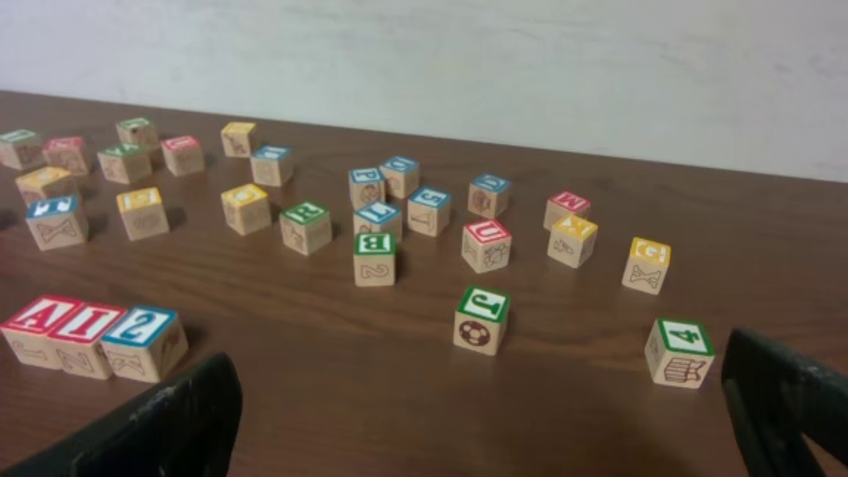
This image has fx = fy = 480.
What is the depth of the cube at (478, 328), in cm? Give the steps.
Actual span ≈ 4.0 cm
Edge pixels: (473, 349), (488, 291)
Span in pixels = √((488 − 473)² + (349 − 291)²) = 60 px
Depth = focal length × actual span / span in pixels = 480 × 4.0 / 60 = 32.0 cm
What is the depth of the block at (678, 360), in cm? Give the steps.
Actual span ≈ 4.1 cm
Edge pixels: (675, 386), (683, 322)
Span in pixels = √((683 − 675)² + (386 − 322)²) = 64 px
Depth = focal length × actual span / span in pixels = 480 × 4.1 / 64 = 30.7 cm
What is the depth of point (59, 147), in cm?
46.6
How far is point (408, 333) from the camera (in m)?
0.332
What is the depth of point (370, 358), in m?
0.310
